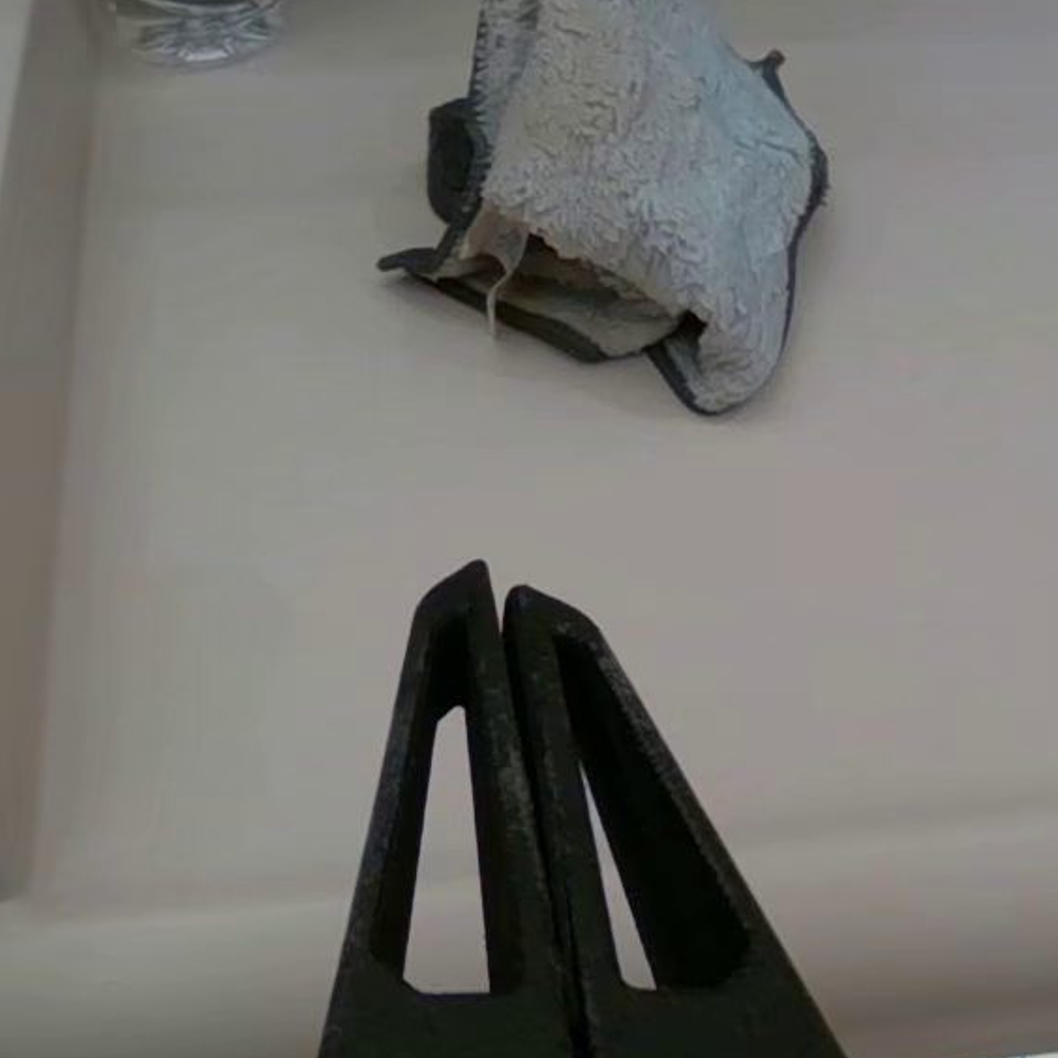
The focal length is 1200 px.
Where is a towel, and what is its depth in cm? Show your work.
Location: (623, 186)
Endpoints: (460, 98), (798, 247)
Apparent span = √((798 − 460)² + (247 − 98)²) = 369 px
Physical span ≈ 9.6 cm
Distance = focal length × physical span / apparent span = 1200 × 9.6 / 369 = 31.2 cm
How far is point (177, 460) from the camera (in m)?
0.307
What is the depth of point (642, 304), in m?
0.315
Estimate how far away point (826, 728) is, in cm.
26.1
